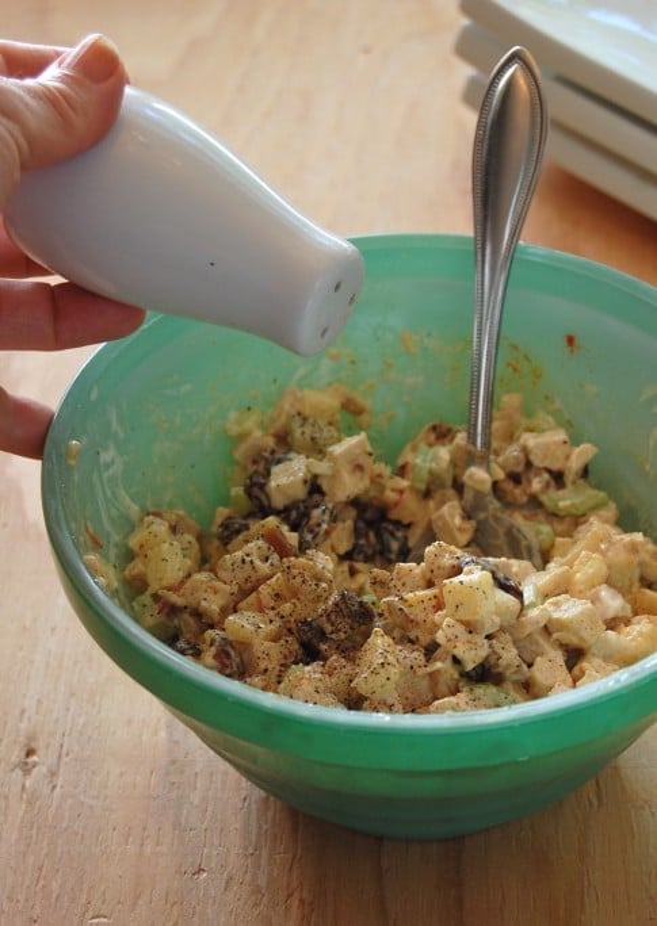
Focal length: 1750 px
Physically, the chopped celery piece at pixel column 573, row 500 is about 0.021 m in length.
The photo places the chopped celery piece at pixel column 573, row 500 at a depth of 0.549 m.
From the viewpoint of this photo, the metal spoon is 0.538 m away.
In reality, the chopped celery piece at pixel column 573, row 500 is 0.011 m wide.
